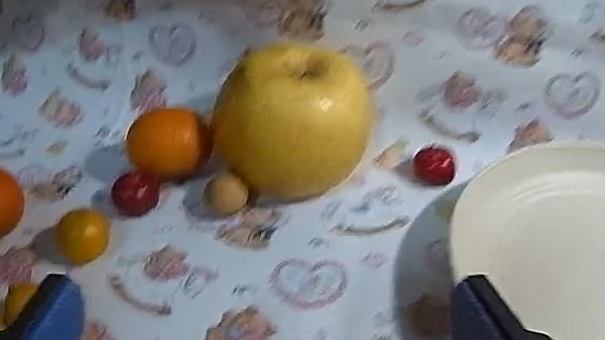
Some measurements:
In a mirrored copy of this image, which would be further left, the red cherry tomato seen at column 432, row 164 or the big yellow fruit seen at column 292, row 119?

the red cherry tomato

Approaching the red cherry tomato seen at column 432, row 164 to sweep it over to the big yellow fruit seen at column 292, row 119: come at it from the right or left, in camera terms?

right

